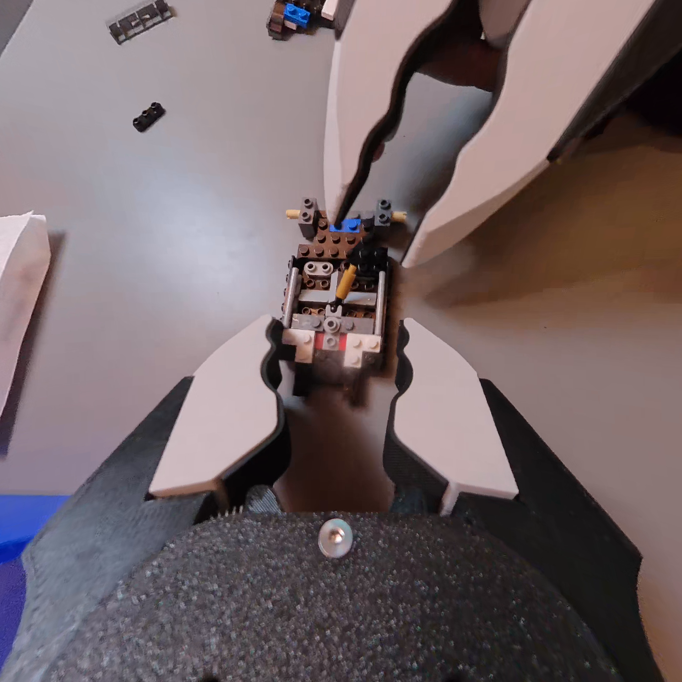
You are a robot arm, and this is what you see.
more remote of the surface at (167, 465) and the surface at (160, 99): the surface at (160, 99)
measured depth of the surface at (139, 231): 17.9 centimetres
depth to the surface at (47, 435): 15.6 centimetres
foreground pick, the surface at (476, 161) vs the surface at (172, 322): the surface at (476, 161)
the surface at (434, 337) distance to camera: 11.0 centimetres
the surface at (160, 99)–the surface at (167, 465) distance: 25.7 centimetres
spatial distance the surface at (434, 337) to the surface at (139, 231): 18.9 centimetres
Distance (the surface at (172, 322), the surface at (476, 161)): 16.4 centimetres
